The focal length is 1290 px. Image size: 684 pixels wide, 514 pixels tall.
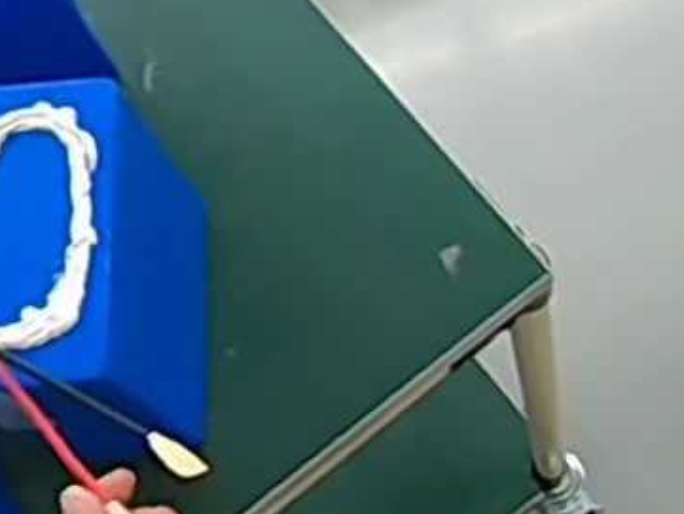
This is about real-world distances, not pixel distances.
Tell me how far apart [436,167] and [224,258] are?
0.125 m

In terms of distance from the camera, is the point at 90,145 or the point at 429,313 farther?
the point at 429,313

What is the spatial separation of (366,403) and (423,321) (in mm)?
52

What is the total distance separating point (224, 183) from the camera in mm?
733

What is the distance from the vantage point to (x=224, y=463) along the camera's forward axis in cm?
68.1

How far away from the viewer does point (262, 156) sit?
734mm

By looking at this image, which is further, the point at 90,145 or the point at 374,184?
the point at 374,184

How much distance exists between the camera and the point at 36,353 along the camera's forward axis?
1.834 feet

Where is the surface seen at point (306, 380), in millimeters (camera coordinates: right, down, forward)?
(-18, 65, 693)

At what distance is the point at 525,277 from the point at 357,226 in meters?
0.098

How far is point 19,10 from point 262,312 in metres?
0.195

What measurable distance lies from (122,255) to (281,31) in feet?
0.718

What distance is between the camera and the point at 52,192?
58.2 centimetres

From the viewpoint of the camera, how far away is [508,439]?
3.931 feet

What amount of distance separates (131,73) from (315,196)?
0.137 metres

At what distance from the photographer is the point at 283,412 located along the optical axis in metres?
0.689

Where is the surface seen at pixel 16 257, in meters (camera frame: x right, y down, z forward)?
(-0.135, 0.000, 0.575)

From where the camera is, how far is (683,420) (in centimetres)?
170.7

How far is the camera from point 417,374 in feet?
2.255

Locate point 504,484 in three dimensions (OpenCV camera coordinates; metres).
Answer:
(0.151, 0.212, 1.199)
